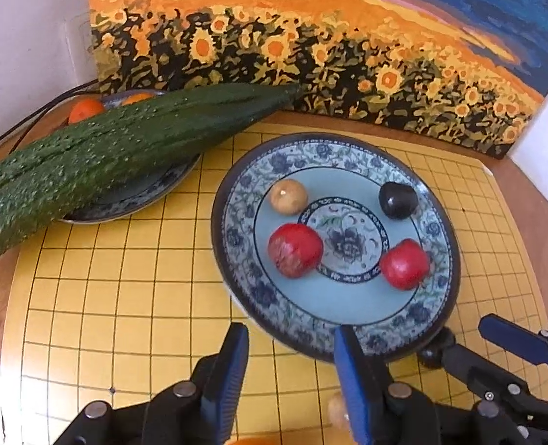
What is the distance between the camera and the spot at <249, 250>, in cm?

18.3

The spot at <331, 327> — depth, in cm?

16.3

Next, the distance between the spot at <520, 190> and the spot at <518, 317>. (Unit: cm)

20.2

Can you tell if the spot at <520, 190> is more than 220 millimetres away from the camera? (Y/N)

Y.

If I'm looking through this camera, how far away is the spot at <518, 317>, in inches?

7.6

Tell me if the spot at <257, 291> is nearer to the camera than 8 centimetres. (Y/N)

N.

